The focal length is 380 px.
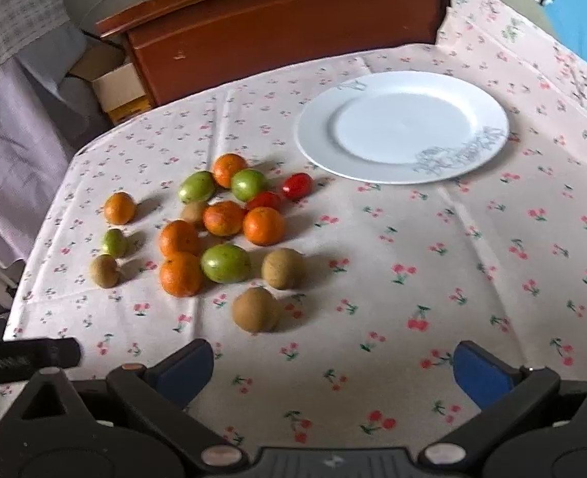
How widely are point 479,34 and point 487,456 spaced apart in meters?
0.47

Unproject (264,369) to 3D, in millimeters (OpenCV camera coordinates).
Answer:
(-18, 76, 214)

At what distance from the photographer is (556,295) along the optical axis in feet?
0.62

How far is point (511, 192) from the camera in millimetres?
256

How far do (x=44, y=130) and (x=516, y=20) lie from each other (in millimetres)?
716

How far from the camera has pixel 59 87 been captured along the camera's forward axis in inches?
21.56

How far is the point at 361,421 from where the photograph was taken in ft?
0.58

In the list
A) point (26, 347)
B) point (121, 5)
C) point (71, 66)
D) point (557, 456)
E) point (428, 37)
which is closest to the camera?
point (557, 456)

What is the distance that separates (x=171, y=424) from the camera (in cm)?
6.5

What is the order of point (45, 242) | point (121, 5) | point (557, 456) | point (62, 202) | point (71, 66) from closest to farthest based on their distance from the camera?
point (557, 456) < point (45, 242) < point (62, 202) < point (71, 66) < point (121, 5)

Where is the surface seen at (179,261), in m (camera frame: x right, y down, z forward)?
(-0.081, 0.015, 0.260)

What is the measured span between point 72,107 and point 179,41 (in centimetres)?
27.9

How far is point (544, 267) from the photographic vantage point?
0.675 feet

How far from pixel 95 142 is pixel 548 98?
591 mm

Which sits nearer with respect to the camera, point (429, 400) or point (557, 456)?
point (557, 456)

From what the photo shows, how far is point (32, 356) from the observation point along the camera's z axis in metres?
0.17

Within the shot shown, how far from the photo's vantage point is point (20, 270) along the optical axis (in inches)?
30.39

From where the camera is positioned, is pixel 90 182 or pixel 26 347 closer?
pixel 26 347

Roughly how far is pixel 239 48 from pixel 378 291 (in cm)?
40.0

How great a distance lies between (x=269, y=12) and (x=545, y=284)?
0.45m

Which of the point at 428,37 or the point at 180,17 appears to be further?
the point at 428,37

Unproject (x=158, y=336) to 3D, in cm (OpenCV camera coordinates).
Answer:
(-9.6, 6.7, 25.1)

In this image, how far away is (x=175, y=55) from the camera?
1.532 feet
